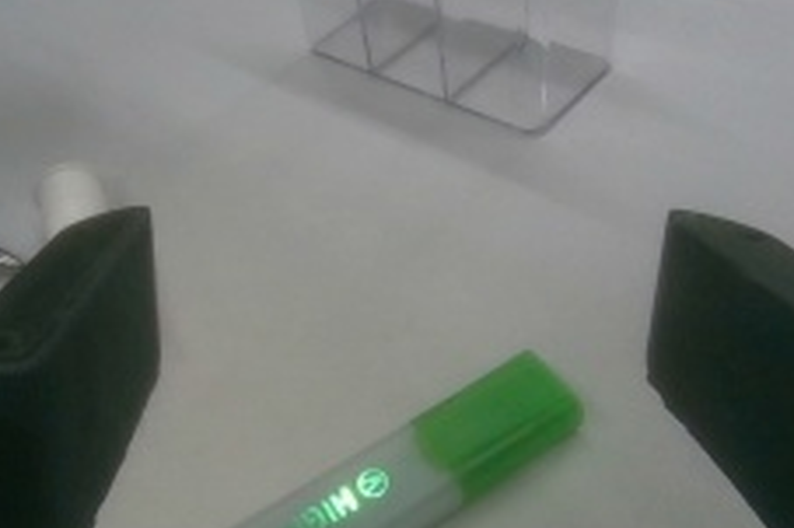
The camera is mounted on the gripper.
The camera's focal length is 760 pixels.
Input: The green cap — how wide is it in reality? (in millimetres)
Output: 23 mm
Input: how long the green cap in real life
(in millimetres)
Output: 40 mm
Input: Tell me the distance from the viewpoint to the green cap. (in millimetres)
Output: 193 mm
